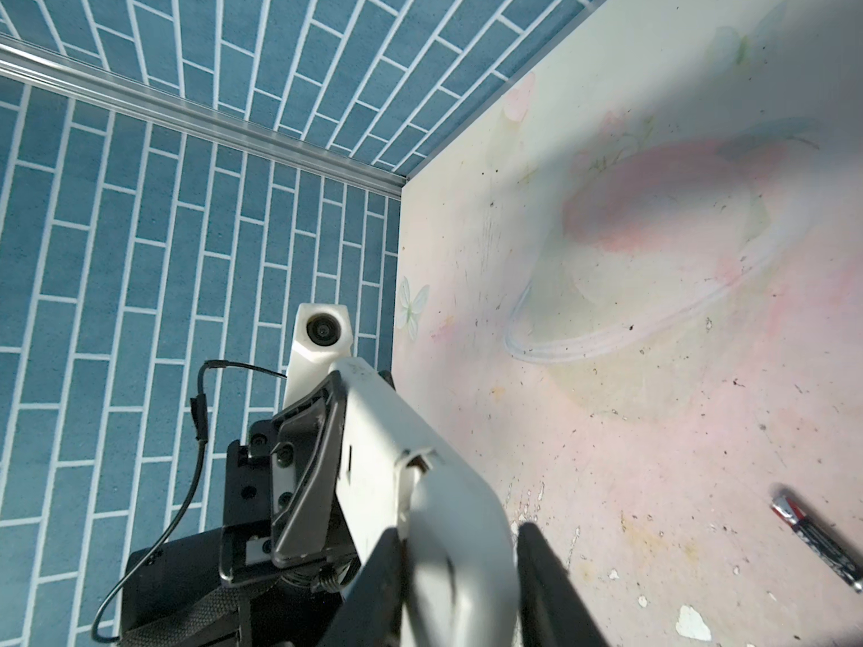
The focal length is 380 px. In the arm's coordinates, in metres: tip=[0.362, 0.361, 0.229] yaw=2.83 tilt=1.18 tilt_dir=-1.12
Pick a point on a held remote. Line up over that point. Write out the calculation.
Held remote: at (449, 534)
Going straight down, the gripper lands at: (793, 485)
Offset right in the image: about 0.014 m, after correcting for the viewing angle (in raw pixels, the point is left of the landing spot)
Offset up in the image: about 0.006 m, after correcting for the viewing angle (in raw pixels, the point is below the landing spot)
Image right, in the arm's axes = (cos(yaw), sin(yaw)) = (cos(2.83), sin(2.83)) = (-0.952, 0.307)
Image up, in the arm's axes = (-sin(yaw), cos(yaw)) = (-0.307, -0.952)
Move = offset right * image right + offset up * image up = 0.014 * (-0.952, 0.307) + 0.006 * (-0.307, -0.952) = (-0.015, -0.001) m
New position = tip + move = (0.362, 0.361) + (-0.015, -0.001) = (0.347, 0.360) m
Length of the move = sqrt((-0.015)^2 + (-0.001)^2) = 0.015 m
Lined up before moving (within 0.02 m)? 0.015 < 0.02, so yes
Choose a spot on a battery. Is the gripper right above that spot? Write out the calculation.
Battery: at (822, 548)
Going straight down, the gripper lands at: (793, 485)
Offset right in the image: about 0.009 m
Offset up in the image: about -0.025 m
Image right, in the arm's axes = (cos(yaw), sin(yaw)) = (cos(2.83), sin(2.83)) = (-0.952, 0.307)
Image up, in the arm's axes = (-sin(yaw), cos(yaw)) = (-0.307, -0.952)
Move = offset right * image right + offset up * image up = 0.009 * (-0.952, 0.307) + (-0.025) * (-0.307, -0.952) = (-0.001, 0.027) m
New position = tip + move = (0.362, 0.361) + (-0.001, 0.027) = (0.361, 0.388) m
Length of the move = sqrt((-0.001)^2 + 0.027^2) = 0.027 m
Lined up (within 0.02 m)? 0.027 >= 0.02, so no
